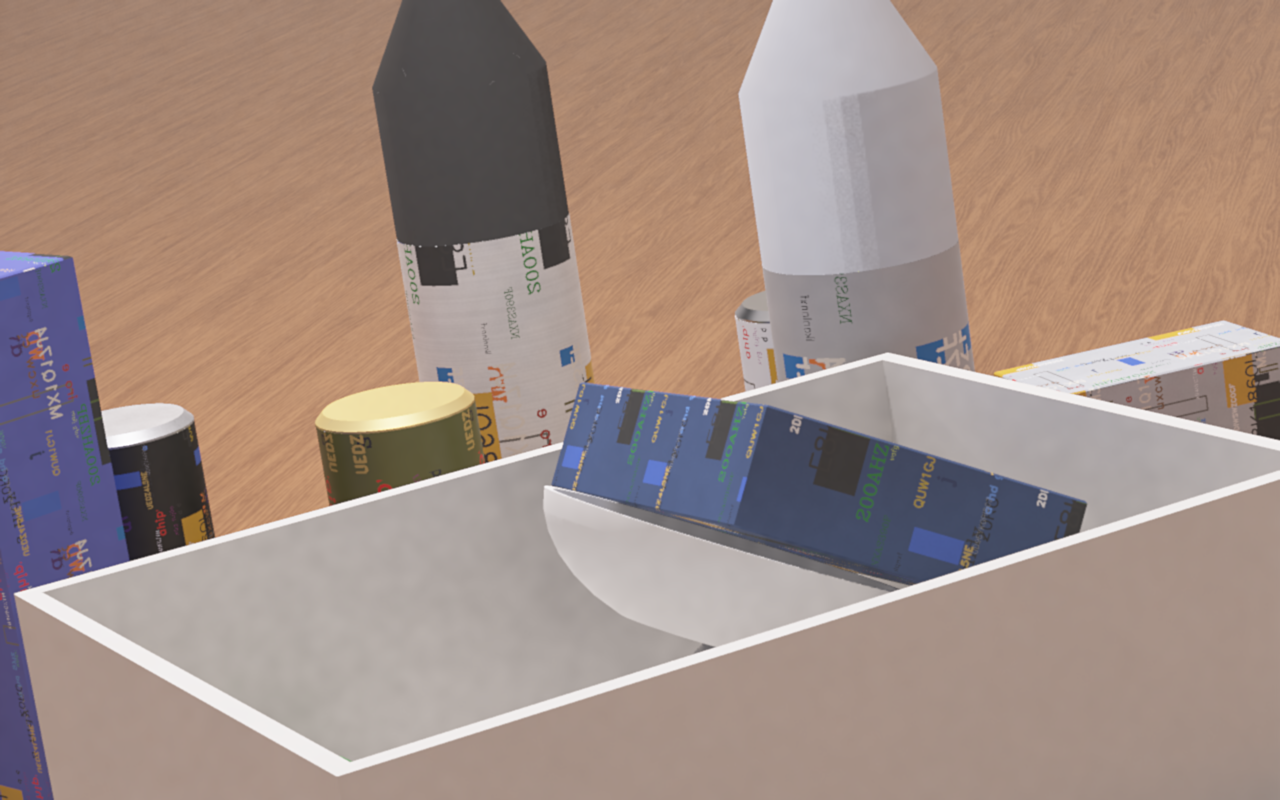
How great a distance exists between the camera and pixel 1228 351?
1606mm

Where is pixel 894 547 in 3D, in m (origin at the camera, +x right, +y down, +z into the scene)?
(0.088, 0.051, 1.181)

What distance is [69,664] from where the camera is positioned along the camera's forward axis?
124.8cm

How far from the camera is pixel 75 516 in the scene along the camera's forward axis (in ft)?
4.548

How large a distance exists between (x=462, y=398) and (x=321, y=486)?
345mm

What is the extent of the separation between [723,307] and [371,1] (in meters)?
2.161

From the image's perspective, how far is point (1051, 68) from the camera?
9.682 feet

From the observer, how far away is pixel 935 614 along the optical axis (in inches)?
44.53

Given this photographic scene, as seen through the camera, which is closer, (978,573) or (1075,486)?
(978,573)

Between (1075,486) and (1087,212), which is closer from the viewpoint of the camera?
(1075,486)

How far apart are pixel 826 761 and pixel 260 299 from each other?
4.515 ft

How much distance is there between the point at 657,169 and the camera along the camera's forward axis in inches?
107.71

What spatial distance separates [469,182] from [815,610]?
0.543 m

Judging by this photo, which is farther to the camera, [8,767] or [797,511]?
[8,767]

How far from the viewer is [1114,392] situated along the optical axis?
157.9 cm

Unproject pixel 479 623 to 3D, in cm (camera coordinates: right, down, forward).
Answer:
(-6.5, 9.1, 138.0)

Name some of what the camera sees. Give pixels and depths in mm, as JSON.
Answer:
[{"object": "box", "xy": [803, 484], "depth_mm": 1169}]

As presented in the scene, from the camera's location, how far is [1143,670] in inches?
46.36
